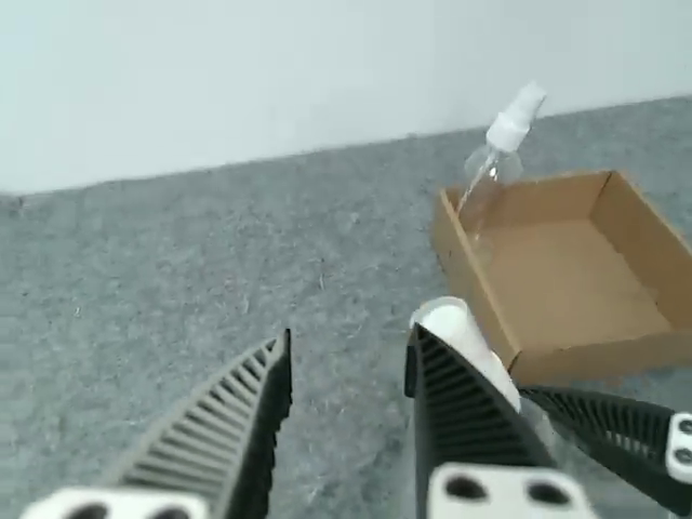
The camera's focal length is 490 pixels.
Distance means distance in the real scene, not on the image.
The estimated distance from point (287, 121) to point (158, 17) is 5 inches.
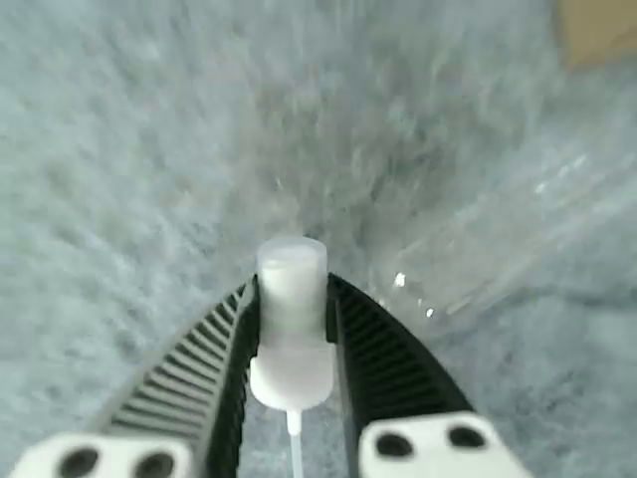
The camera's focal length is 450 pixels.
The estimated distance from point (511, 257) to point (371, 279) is 2 inches.
